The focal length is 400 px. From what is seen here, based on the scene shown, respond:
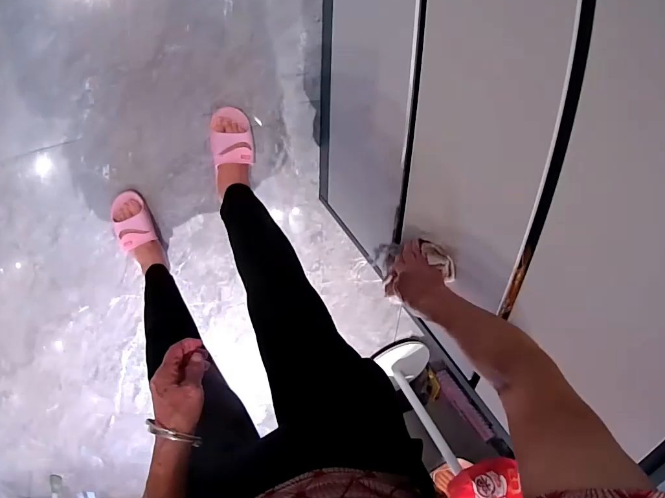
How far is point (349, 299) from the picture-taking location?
4.220ft

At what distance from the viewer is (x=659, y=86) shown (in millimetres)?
1442

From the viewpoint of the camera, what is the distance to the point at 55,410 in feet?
3.488

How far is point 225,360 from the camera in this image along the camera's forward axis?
121.5cm

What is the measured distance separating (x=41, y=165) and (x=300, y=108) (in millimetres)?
605

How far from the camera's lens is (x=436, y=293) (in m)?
0.494

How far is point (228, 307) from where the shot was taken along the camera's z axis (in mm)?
1118

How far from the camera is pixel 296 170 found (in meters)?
0.959

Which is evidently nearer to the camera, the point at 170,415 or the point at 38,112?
the point at 170,415

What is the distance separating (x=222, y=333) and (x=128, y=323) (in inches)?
11.46

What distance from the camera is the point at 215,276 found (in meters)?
1.056

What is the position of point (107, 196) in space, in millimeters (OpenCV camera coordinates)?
(-514, -118, 805)

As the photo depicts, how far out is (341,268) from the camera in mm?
1213

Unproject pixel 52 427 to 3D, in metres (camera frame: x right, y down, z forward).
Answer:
(-1.031, 0.663, 1.094)

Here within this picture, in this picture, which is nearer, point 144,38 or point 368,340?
point 144,38

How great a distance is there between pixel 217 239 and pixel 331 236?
1.098 feet

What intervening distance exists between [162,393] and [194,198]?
61.7 cm

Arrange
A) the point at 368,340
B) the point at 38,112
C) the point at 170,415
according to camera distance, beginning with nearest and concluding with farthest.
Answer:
the point at 170,415 < the point at 38,112 < the point at 368,340

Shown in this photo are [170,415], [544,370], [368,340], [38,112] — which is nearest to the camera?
[544,370]

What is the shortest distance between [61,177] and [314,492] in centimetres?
80.6

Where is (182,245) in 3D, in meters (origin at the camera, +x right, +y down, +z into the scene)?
(-0.377, -0.007, 0.952)

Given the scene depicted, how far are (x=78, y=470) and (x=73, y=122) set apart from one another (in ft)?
4.947
